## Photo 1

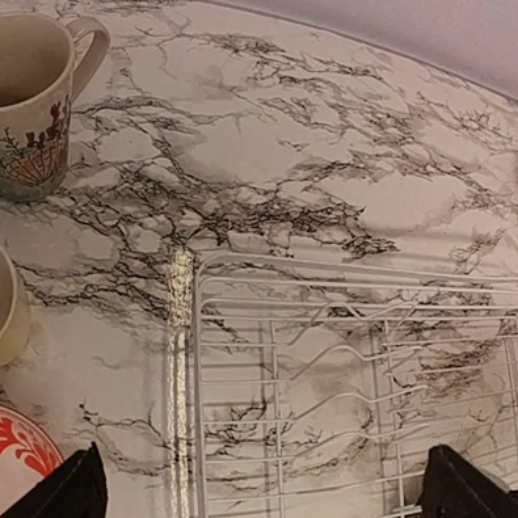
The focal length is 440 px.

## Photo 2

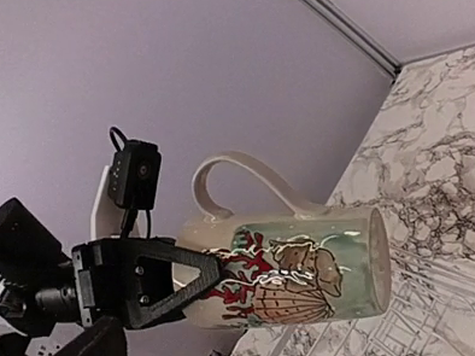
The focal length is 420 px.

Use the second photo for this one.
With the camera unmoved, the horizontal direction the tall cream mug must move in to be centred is left.
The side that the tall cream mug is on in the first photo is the left.
